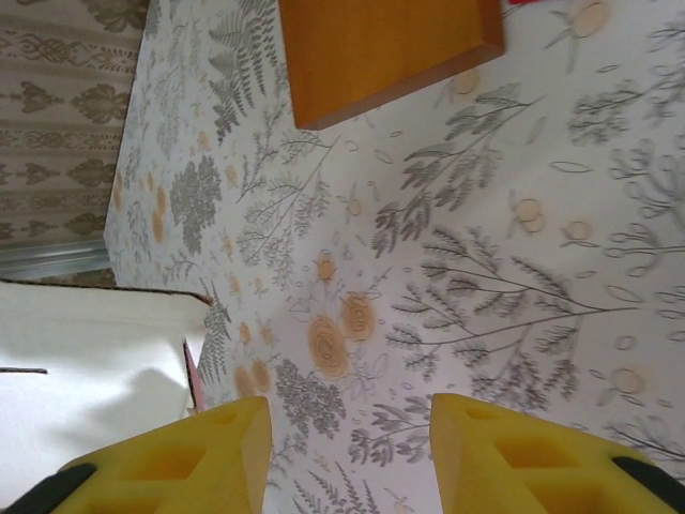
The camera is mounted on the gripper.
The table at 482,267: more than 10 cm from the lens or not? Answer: yes
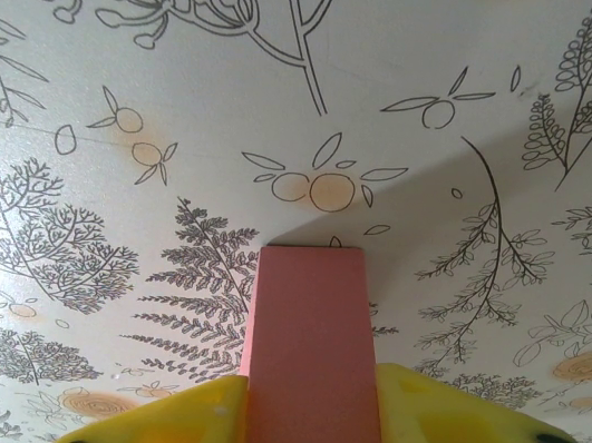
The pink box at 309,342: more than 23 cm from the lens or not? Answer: no
